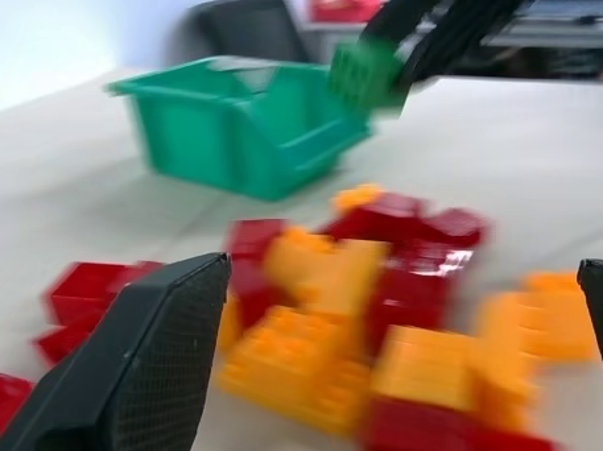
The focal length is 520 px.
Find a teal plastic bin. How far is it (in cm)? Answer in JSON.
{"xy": [259, 140], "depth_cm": 35.8}
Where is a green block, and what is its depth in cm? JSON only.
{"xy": [364, 67], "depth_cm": 29.4}
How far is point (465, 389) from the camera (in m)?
0.178
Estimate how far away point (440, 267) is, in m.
0.248
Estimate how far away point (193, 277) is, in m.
0.083
